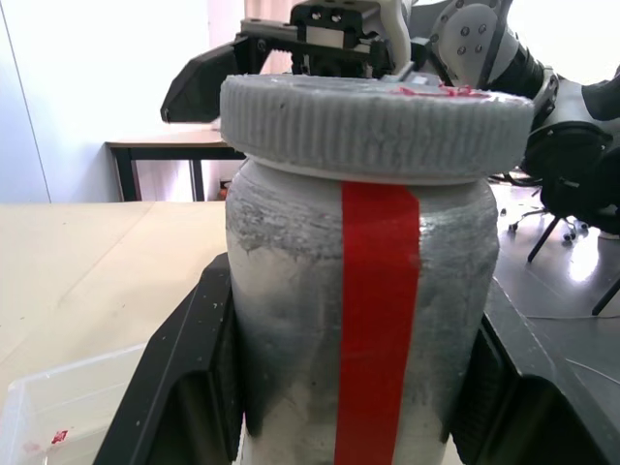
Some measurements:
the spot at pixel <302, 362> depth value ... 0.060 m.
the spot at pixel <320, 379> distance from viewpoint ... 0.060 m.
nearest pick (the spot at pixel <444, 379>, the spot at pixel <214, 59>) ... The spot at pixel <444, 379>.
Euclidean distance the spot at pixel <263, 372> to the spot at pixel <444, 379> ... 0.030 m.
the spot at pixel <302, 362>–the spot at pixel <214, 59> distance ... 0.156 m.
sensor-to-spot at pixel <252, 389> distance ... 0.069 m.
